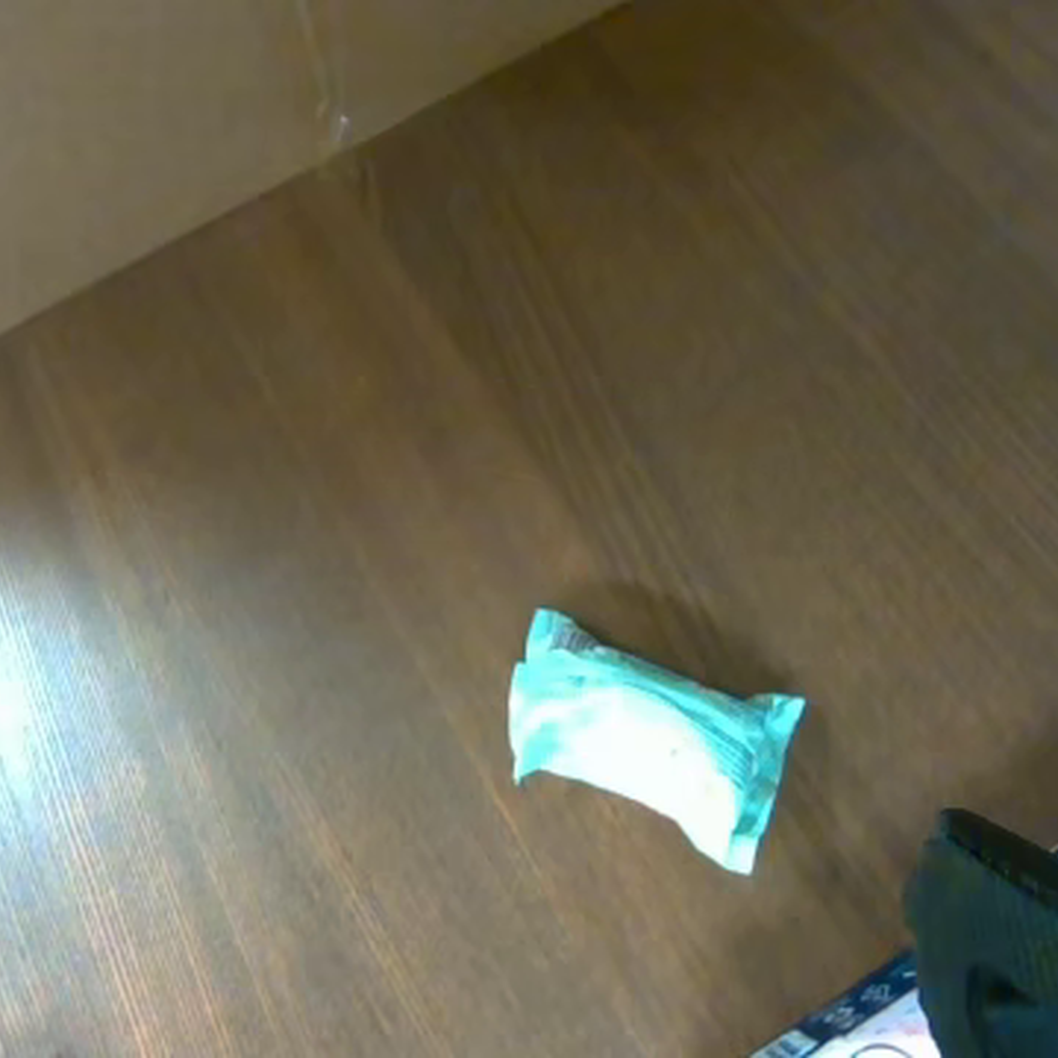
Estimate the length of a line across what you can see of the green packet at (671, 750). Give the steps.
Actual size: about 11.2 cm
Opposite edges: (512, 695), (776, 787)
Size in pixels = sqrt((776 - 512)^2 + (787 - 695)^2) = 280 px
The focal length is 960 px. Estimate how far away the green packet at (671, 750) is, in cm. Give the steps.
Depth = focal length * actual size / size in pixels = 960 * 11.2 / 280 = 38.4 cm
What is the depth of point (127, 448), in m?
0.503
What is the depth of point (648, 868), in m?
0.405
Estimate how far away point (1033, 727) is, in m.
0.408
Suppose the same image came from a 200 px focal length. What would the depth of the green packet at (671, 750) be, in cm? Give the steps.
Depth = focal length * actual size / size in pixels = 200 * 11.2 / 280 = 8.0 cm
